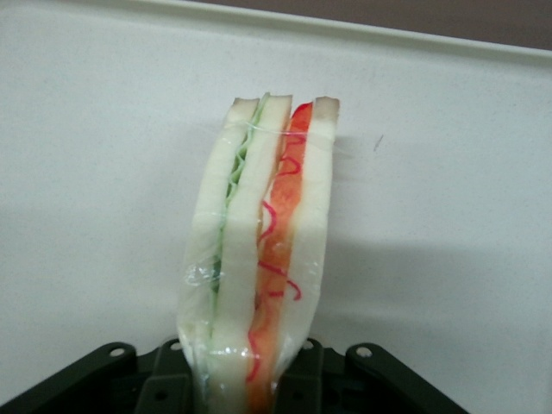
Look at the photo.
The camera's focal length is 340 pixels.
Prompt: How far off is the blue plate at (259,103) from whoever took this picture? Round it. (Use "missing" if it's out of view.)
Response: missing

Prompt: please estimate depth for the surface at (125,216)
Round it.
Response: 19cm, roughly.

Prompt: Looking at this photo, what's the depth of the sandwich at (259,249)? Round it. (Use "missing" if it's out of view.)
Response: 11cm or so.

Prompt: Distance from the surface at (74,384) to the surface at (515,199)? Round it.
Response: It comes to 22cm.

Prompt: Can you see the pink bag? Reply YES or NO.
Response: NO.

